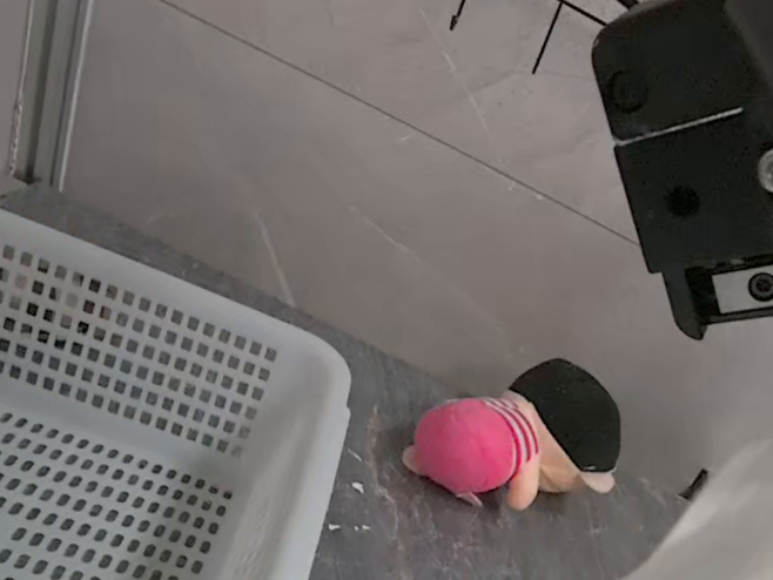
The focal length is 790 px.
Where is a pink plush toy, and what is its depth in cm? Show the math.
Position in the image: (538, 438)
Edge pixels: (403, 460), (618, 419)
Span in pixels = sqrt((618 - 403)^2 + (460 - 419)^2) = 219 px
Actual span: about 18.3 cm
Depth = focal length * actual span / span in pixels = 790 * 18.3 / 219 = 66.0 cm
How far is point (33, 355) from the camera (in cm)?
49.5
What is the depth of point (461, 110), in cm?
71.8
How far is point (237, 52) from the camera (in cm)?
71.8
